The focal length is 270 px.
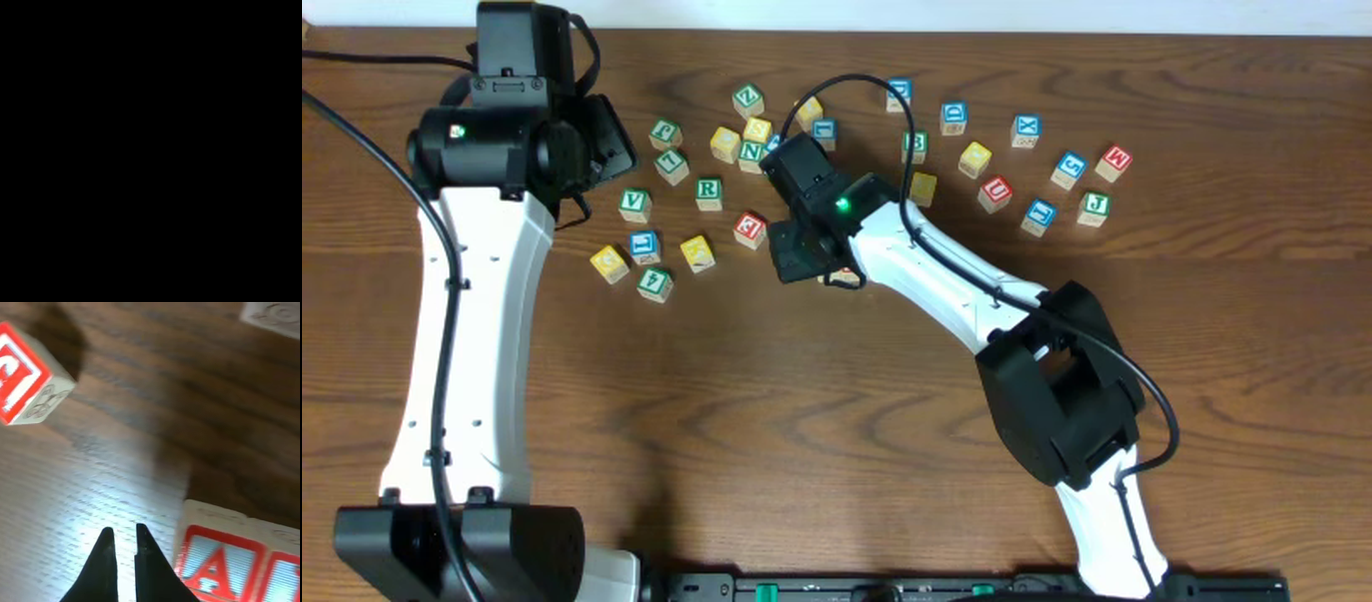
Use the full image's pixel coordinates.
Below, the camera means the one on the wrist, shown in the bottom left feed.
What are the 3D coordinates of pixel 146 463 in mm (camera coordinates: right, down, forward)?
(-2, 5, 131)

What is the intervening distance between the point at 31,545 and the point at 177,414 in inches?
4.17

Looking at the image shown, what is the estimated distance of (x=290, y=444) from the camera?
0.411 ft

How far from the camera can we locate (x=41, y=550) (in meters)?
0.14

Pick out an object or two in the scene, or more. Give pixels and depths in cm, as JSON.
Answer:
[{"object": "red cube", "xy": [11, 373], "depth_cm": 10.0}]

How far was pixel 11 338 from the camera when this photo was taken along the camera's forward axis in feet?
0.32

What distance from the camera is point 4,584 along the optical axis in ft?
0.48

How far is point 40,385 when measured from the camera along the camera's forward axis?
0.10 m

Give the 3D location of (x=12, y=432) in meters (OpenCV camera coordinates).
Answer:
(-0.072, -0.010, 0.135)

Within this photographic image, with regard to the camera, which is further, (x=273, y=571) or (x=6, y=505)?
(x=6, y=505)

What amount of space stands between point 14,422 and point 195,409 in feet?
0.26

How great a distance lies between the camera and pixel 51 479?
0.14 m

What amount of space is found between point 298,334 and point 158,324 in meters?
0.06

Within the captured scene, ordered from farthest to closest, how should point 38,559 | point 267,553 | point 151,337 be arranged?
point 38,559 > point 151,337 > point 267,553

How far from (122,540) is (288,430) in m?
0.09

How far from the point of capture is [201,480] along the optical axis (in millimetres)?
130

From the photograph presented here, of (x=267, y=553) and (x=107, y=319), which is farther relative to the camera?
(x=107, y=319)

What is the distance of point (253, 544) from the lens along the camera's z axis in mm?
101
